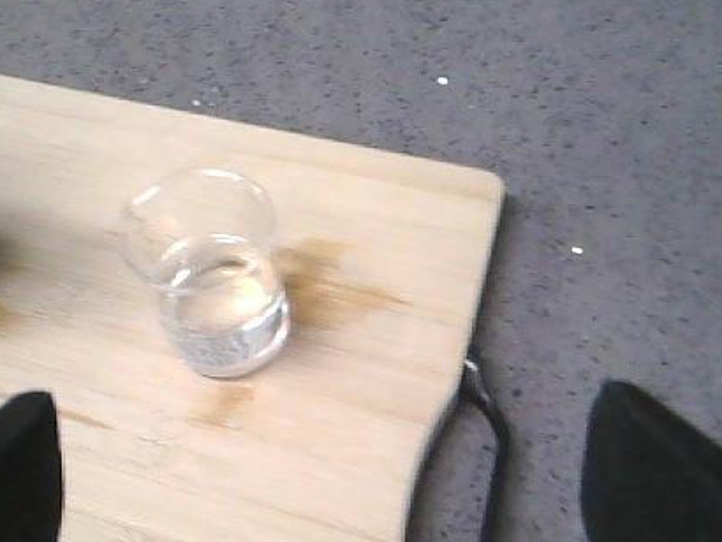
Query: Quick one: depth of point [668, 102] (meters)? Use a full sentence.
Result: In this image, the depth of point [668, 102] is roughly 0.400 m.
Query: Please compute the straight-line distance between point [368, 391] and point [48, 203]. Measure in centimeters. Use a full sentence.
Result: The Euclidean distance from point [368, 391] to point [48, 203] measures 15.9 cm.
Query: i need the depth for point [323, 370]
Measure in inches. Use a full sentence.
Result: Point [323, 370] lies at roughly 12.0 in from the camera.
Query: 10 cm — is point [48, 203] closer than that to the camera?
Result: no
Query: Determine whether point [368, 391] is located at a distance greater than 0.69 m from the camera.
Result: no
